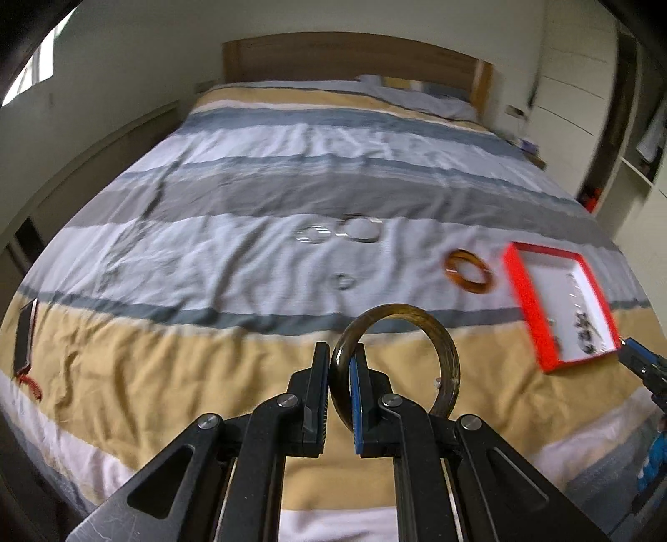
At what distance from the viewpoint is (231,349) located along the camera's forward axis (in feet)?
0.769

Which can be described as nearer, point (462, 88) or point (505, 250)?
point (505, 250)

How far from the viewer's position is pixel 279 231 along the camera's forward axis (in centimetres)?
35.9

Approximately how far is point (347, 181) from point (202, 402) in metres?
0.438

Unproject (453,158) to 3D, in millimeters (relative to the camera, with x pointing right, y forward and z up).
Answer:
(345, 653, 377)

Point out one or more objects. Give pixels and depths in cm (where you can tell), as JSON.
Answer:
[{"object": "red box", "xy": [522, 301], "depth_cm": 29.3}, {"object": "dark olive bangle", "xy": [442, 346]}, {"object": "red cord", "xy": [31, 385]}]

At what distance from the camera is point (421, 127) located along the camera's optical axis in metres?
0.898

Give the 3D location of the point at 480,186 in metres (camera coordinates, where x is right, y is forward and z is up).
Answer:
(0.346, 0.531, 0.238)

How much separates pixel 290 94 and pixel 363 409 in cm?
144.0

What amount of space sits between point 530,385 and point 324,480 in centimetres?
24.3

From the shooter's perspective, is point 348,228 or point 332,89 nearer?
point 348,228

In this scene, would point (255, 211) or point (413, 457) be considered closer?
point (413, 457)

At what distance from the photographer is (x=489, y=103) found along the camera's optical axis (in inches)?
52.78

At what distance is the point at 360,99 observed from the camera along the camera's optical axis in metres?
1.084

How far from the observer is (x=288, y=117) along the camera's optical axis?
856 mm

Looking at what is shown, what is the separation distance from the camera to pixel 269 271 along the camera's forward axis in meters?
0.307

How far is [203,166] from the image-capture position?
0.517 meters

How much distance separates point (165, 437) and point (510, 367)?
368 mm
